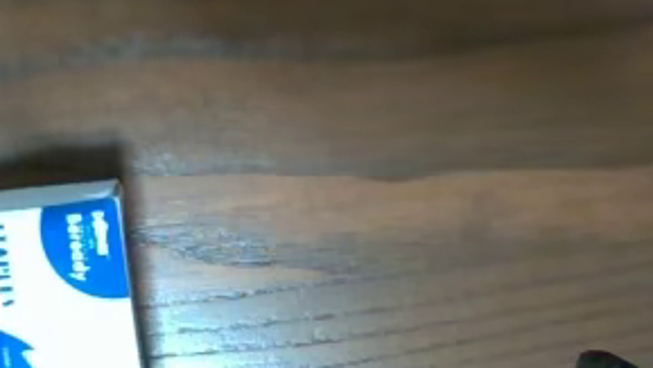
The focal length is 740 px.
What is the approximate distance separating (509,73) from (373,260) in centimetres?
5.0

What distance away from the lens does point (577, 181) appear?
0.567 feet

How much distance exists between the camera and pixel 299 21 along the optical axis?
153 mm

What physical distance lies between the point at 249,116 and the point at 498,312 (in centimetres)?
7.2

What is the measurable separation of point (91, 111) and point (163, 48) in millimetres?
20

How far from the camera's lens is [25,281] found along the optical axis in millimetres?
137

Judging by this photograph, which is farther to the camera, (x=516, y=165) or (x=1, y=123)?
(x=516, y=165)

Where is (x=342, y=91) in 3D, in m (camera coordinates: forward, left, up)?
(0.158, -0.003, 0.020)

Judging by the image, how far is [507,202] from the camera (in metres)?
0.171

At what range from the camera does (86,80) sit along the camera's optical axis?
0.482 feet

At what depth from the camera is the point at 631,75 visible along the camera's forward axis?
0.170 meters

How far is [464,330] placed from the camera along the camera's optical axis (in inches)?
6.89

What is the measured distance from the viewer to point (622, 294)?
0.593ft

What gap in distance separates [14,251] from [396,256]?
0.269 ft

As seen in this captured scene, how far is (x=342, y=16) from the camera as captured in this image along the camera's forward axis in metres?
0.155

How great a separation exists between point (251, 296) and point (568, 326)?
0.073 meters

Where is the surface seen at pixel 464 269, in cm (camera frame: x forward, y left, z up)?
(17.2, -3.0, -1.9)

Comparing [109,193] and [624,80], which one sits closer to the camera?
[109,193]

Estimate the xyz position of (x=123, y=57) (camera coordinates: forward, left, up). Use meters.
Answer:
(0.148, 0.042, 0.026)

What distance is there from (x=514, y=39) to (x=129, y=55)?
0.081 metres

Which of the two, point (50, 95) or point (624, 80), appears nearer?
point (50, 95)
